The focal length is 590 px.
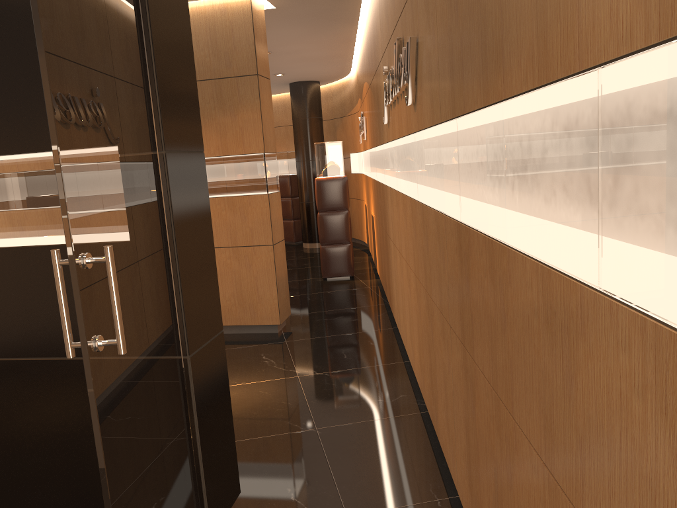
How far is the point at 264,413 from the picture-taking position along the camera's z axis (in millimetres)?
4146

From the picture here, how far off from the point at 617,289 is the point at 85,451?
2.52 meters

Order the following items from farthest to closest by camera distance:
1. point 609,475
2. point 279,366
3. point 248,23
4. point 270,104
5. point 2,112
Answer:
point 270,104, point 248,23, point 279,366, point 2,112, point 609,475

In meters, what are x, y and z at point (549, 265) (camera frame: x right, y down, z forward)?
(0.48, 0.03, 1.35)

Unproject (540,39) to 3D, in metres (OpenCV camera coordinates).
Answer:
(0.44, -0.47, 1.29)

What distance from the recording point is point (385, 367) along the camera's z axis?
488 cm

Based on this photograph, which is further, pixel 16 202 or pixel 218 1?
pixel 218 1

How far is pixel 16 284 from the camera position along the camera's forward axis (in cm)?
263

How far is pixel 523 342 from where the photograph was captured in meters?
1.57

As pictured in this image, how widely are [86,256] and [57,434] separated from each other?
149cm

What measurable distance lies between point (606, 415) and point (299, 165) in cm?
1100

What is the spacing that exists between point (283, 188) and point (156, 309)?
10.6 meters

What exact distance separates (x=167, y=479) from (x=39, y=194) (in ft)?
4.35

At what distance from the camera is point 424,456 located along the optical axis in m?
3.40

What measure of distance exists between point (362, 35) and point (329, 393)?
17.4 feet

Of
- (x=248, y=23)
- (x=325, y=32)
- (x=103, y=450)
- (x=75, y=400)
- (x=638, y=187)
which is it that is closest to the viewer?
(x=638, y=187)

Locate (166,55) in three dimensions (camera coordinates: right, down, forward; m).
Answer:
(-0.72, -0.83, 2.45)

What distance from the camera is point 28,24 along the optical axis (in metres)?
2.42

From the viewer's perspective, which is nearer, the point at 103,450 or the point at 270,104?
the point at 103,450

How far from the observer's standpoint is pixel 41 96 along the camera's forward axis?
96.7 inches

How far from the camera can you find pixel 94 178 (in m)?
1.75

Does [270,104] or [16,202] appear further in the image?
[270,104]

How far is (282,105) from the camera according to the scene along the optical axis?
44.0 ft
